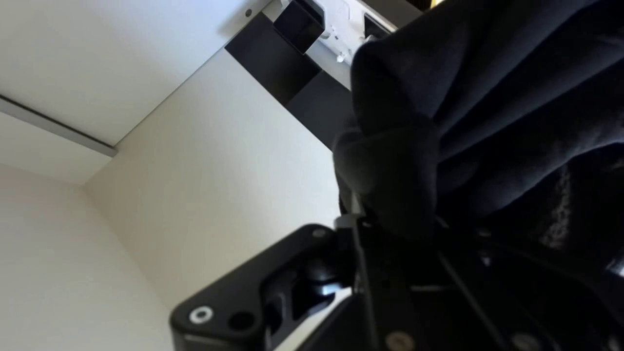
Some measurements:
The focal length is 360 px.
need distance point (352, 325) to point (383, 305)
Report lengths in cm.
roughly 1.0 cm
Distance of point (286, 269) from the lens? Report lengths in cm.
10.4 cm from the camera.
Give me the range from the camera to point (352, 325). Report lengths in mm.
Depth: 84 mm.
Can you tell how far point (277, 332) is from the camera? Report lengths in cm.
The depth is 10.6 cm.
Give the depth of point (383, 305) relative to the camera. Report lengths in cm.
Approximately 7.9 cm.
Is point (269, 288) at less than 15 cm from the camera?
yes
